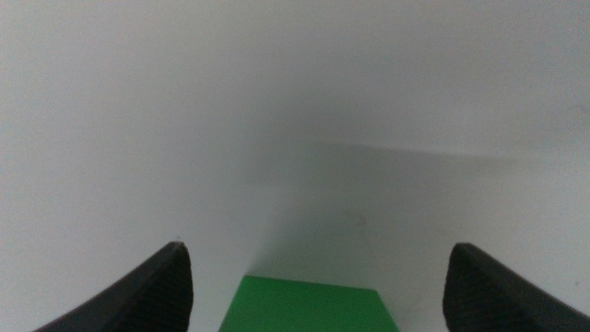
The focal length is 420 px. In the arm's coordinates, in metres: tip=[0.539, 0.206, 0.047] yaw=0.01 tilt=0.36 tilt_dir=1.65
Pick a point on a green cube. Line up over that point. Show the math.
Green cube: pixel (312, 310)
Going straight down, the gripper lands at: (315, 253)
Gap right in the picture ≈ -0.001 m
Gap up in the picture ≈ -0.018 m
Picture right, in the arm's axes = (cos(yaw), sin(yaw)) = (cos(0.01), sin(0.01)) = (1.000, 0.010)
Picture up, in the arm's axes = (-sin(yaw), cos(yaw)) = (-0.010, 1.000)
Move = gap right · picture right + gap up · picture up = -0.001 · (1.000, 0.010) + (-0.018) · (-0.010, 1.000) = (-0.001, -0.018) m
Goal = tip + move = (0.539, 0.206) + (-0.001, -0.018) = (0.538, 0.188) m
Distance to move = √((-0.001)² + (-0.018)²) = 0.018 m
Lined up before the move (within 0.02 m)? 0.018 < 0.02, so yes
